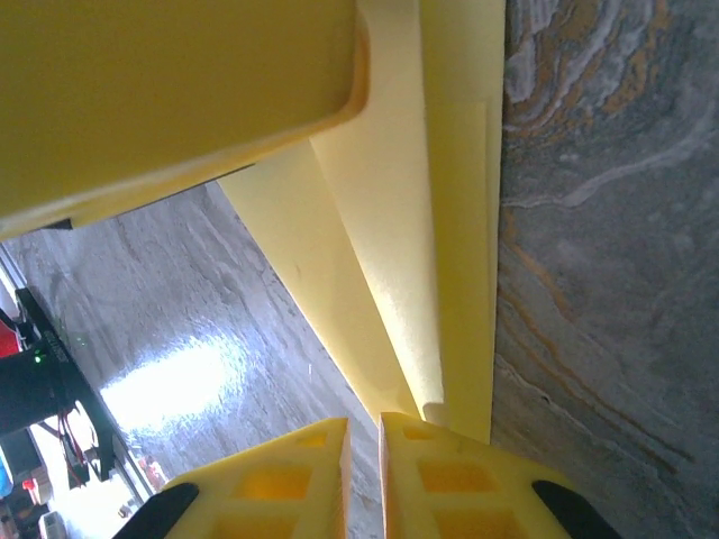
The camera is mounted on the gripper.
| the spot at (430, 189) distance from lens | 8 centimeters |
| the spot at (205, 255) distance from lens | 16 centimeters |
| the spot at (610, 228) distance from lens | 7 centimeters |
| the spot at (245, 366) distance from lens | 16 centimeters |
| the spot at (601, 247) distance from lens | 7 centimeters |
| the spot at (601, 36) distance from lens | 6 centimeters |
